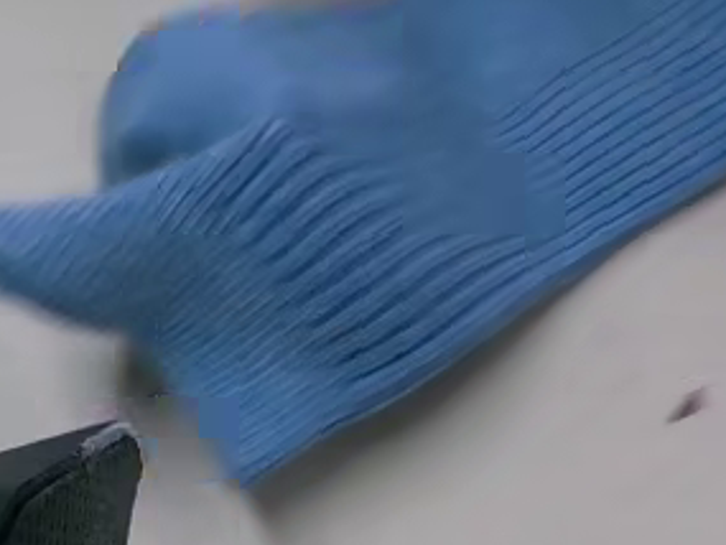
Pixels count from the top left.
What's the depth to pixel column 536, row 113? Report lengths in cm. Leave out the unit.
18.4
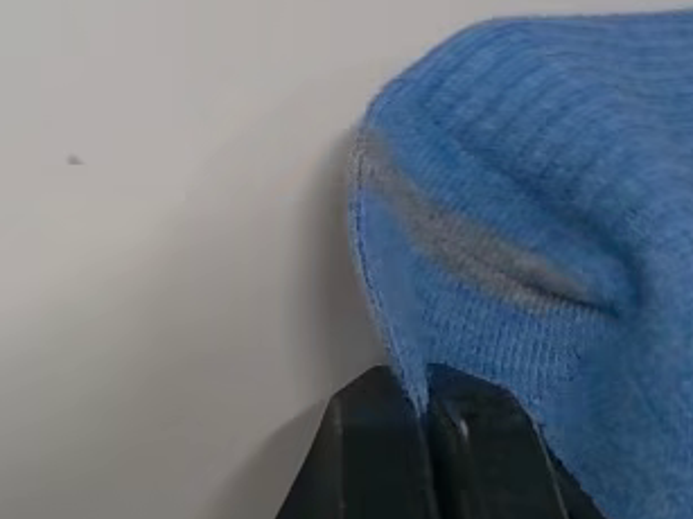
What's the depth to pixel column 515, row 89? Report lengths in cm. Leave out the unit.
11.0
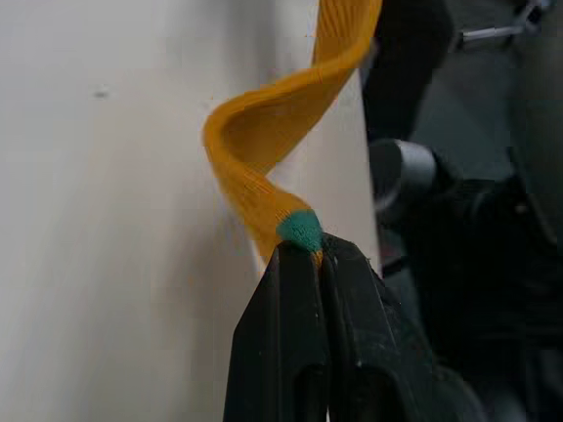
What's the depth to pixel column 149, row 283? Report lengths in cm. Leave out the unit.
16.6
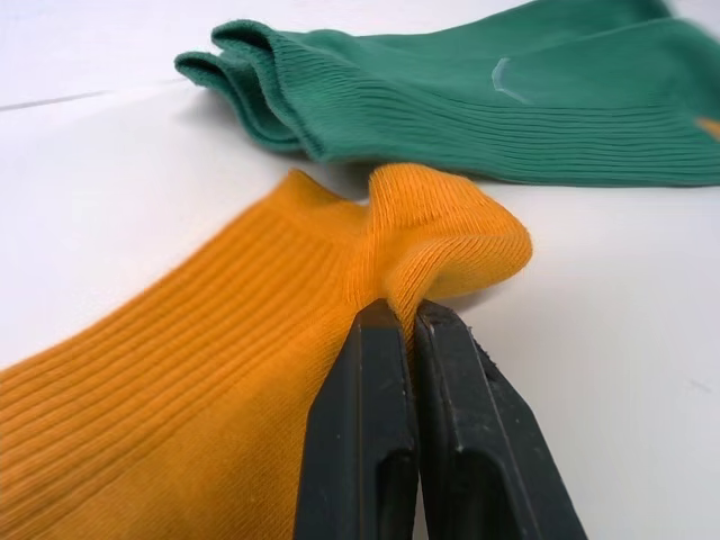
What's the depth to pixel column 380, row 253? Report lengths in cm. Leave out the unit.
10.7
